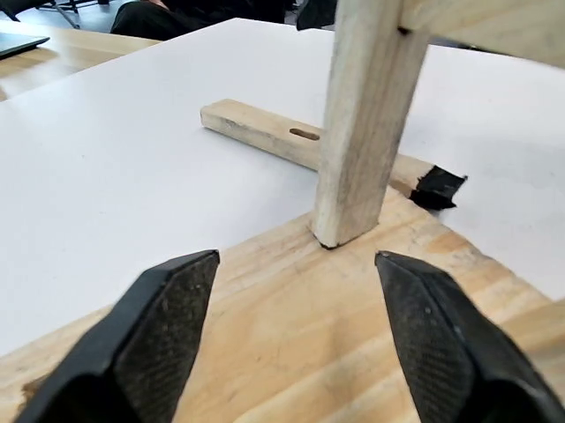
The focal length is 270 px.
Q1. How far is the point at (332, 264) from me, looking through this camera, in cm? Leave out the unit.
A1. 14.2

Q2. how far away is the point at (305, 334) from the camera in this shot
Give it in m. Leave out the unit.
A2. 0.117

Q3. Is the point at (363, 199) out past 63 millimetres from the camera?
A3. Yep

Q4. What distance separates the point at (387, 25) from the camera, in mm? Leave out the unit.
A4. 90

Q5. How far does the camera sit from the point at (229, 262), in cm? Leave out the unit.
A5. 14.6

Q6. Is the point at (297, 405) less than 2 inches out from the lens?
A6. Nope

